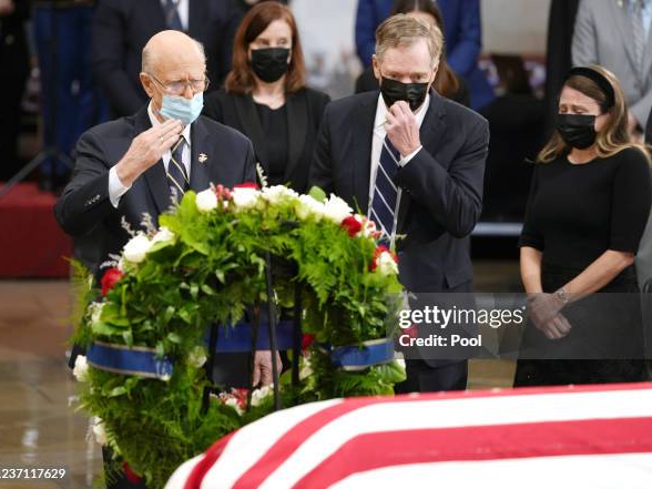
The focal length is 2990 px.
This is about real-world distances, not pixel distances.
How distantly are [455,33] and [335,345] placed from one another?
862 cm

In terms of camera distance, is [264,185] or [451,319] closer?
[264,185]

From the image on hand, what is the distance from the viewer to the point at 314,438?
6414 mm

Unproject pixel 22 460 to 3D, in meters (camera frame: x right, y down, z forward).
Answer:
(-1.18, 0.84, 11.63)

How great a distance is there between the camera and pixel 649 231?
14.4 meters

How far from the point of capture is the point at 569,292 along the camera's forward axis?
35.8ft

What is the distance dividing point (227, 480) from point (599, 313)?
4.82m

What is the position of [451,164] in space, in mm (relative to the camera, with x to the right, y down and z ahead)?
(422, -268, 10024)

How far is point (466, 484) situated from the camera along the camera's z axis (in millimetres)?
6434

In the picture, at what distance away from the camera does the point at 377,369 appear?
735 cm

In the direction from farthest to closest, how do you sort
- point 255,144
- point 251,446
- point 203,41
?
point 203,41, point 255,144, point 251,446

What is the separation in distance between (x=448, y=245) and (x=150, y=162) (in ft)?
5.87

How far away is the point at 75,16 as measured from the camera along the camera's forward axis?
18.5 m

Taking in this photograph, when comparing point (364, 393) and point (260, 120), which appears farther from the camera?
point (260, 120)

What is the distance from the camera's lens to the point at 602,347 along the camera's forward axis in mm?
10602

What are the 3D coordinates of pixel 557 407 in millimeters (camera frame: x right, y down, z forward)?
(531, 375, 6871)

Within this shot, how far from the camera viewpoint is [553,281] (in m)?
11.1

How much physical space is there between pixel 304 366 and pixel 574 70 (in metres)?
3.94

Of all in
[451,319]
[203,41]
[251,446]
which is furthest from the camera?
[203,41]

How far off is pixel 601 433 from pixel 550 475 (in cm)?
28

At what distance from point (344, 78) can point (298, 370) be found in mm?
10534

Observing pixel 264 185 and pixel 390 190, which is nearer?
pixel 264 185

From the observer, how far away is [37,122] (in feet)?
72.1
